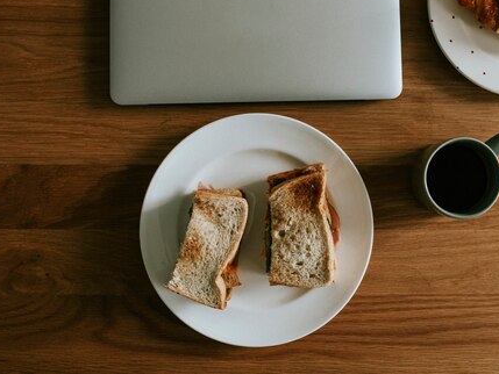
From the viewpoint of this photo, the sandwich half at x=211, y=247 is 33.8 in away.
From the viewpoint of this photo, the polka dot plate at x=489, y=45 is 35.6 in away.
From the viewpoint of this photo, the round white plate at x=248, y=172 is 34.7 in away.
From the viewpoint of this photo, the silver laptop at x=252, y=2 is 34.7 in away.
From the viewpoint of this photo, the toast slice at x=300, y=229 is 33.9 in away.
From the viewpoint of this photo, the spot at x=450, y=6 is 35.6 in away.
